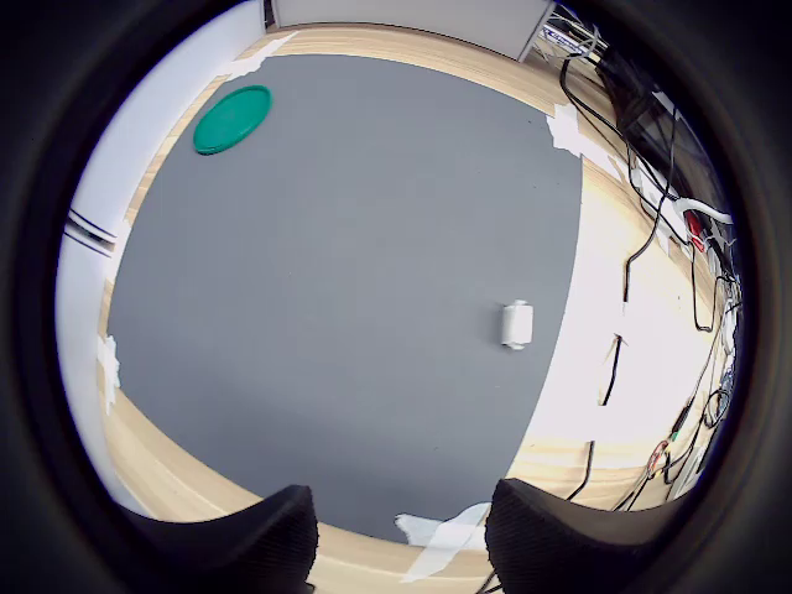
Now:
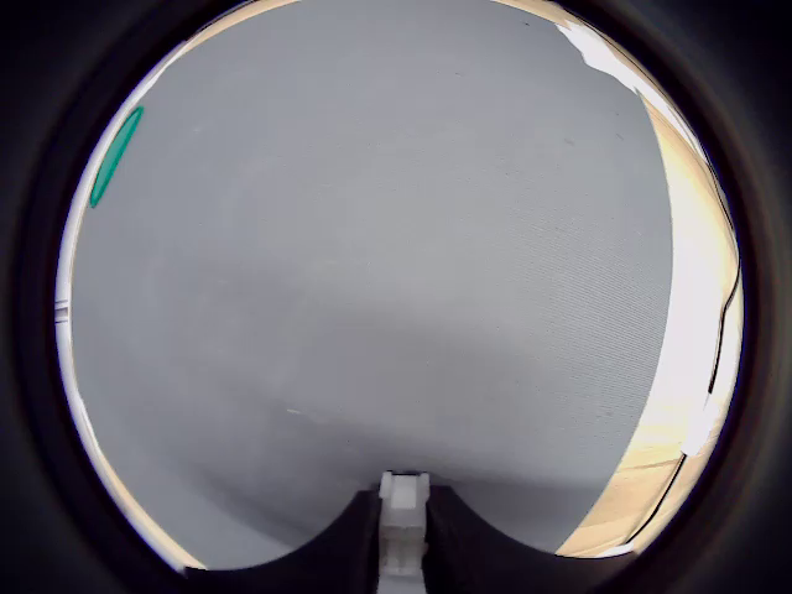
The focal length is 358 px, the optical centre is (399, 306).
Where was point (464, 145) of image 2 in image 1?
[495, 184]
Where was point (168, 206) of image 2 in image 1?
[356, 176]
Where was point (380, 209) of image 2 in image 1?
[469, 201]
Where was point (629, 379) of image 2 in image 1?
[558, 271]
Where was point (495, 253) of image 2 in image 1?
[505, 219]
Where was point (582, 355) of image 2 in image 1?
[536, 257]
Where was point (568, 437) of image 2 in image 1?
[537, 289]
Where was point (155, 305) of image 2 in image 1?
[345, 222]
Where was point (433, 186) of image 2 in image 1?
[485, 196]
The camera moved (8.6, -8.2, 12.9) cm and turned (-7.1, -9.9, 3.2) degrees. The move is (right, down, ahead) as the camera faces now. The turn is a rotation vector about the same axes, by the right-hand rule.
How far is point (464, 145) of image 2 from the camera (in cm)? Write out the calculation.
Same point in image 1: (495, 184)
Lens distortion: too large to triangulate
Depth ≈ 7.8 cm
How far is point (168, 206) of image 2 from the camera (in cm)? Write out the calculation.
Same point in image 1: (356, 176)
Lens distortion: too large to triangulate
Depth ≈ 9.0 cm
